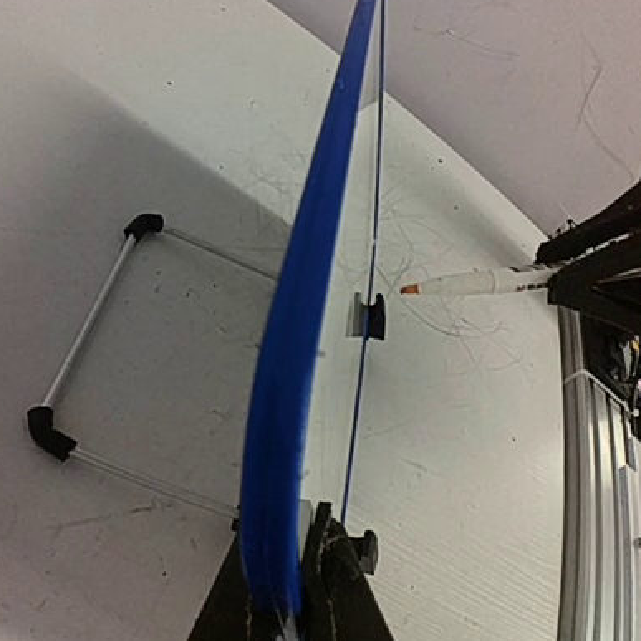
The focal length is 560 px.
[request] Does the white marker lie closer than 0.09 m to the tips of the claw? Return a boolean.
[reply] False
